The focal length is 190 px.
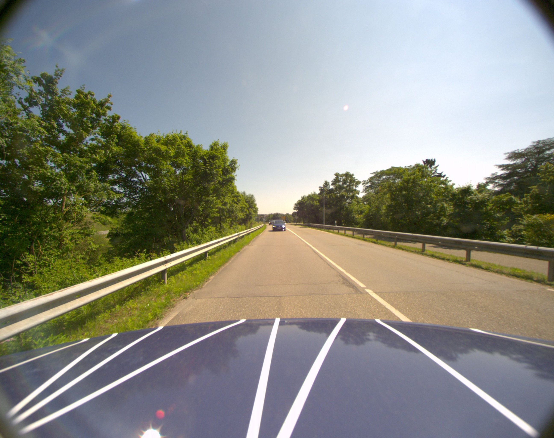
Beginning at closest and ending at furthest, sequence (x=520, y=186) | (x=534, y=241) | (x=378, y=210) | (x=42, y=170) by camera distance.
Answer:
(x=42, y=170) → (x=534, y=241) → (x=378, y=210) → (x=520, y=186)

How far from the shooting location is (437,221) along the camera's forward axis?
1402cm

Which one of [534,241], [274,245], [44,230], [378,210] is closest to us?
[44,230]

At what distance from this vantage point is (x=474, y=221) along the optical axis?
12205 mm

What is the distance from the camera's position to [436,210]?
590 inches

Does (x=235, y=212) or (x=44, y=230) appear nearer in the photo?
(x=44, y=230)

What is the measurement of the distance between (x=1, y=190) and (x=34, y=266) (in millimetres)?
2530

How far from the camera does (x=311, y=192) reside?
192 ft

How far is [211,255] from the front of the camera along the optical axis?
8.54 metres

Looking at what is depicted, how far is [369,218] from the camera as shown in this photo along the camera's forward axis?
986 inches

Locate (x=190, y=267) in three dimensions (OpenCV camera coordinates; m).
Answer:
(-2.93, 1.53, 6.50)

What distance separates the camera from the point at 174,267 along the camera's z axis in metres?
4.85

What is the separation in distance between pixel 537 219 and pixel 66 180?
1014 inches

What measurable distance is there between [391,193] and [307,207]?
4263 cm

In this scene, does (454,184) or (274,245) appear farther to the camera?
(454,184)

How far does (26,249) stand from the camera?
6.10 metres

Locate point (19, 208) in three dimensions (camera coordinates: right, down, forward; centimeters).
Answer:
(-828, -41, 622)

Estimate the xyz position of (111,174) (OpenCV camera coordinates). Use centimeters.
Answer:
(-1064, -297, 1245)

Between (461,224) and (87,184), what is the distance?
1941cm

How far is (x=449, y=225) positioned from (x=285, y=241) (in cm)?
1115

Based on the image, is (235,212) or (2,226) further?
(235,212)

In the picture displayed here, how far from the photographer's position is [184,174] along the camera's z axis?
16.8m

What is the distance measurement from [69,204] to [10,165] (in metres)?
1.75
